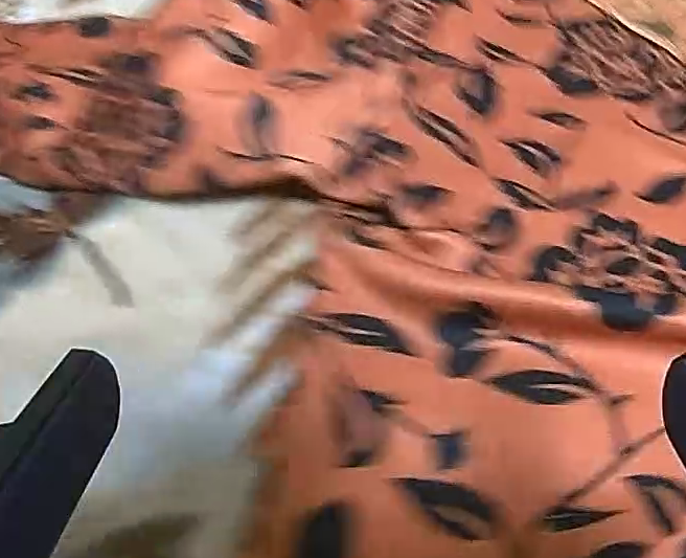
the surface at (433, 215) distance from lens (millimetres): 233
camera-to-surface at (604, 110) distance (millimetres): 255
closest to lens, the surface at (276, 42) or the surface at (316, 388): surface at (316, 388)
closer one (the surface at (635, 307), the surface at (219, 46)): surface at (635, 307)
